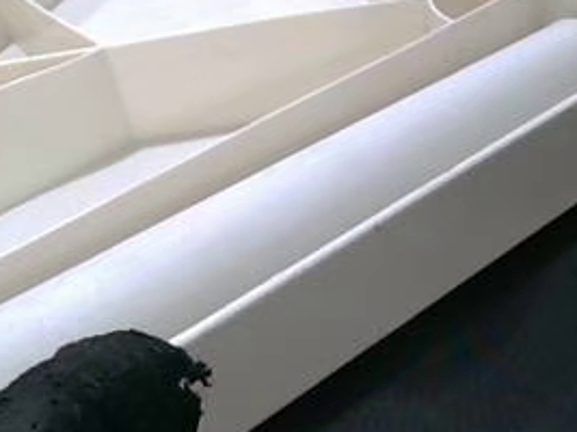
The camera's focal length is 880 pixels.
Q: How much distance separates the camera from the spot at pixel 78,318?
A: ~7 in.
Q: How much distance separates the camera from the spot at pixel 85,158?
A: ~10 in.
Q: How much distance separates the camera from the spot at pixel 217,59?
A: ~10 in.
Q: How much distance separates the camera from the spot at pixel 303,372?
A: ~7 in.
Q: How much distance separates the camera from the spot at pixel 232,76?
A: ~10 in.
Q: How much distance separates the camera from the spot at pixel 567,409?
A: ~7 in.
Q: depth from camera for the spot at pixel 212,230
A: ~7 in.
